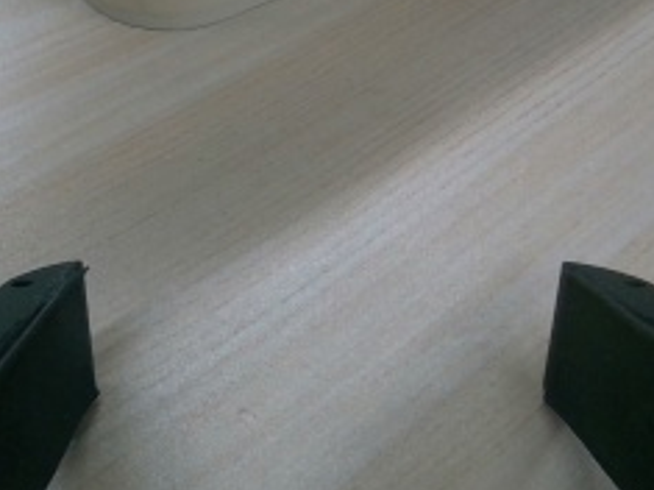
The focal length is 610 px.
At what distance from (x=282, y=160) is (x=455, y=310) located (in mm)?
47

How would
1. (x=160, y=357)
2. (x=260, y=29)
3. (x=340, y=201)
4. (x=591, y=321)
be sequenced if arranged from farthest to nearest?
(x=260, y=29), (x=340, y=201), (x=160, y=357), (x=591, y=321)

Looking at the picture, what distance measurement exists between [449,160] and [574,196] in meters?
0.027

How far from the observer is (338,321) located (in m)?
0.112

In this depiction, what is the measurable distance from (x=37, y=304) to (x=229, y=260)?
0.153 ft

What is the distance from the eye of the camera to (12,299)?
74 millimetres

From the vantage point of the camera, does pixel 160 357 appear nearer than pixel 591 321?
No

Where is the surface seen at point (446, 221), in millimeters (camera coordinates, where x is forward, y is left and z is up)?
(126, -24, 5)

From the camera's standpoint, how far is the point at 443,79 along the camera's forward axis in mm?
145

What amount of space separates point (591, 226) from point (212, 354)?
0.081 meters

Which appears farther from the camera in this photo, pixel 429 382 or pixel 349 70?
pixel 349 70

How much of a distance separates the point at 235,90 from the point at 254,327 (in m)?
0.057

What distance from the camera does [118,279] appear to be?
11.1 cm

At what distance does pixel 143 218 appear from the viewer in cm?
11.8

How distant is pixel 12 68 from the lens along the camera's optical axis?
133mm

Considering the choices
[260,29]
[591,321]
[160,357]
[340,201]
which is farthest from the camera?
[260,29]

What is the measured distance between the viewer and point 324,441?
0.101m

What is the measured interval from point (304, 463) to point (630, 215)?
3.35 inches

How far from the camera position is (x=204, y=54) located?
14.1 cm

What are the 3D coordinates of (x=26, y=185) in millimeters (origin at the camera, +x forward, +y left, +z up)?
(119, 61, 12)

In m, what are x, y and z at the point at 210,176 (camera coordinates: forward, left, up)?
(0.124, 0.024, 0.014)

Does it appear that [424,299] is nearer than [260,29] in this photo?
Yes

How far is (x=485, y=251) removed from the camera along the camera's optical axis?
123 mm
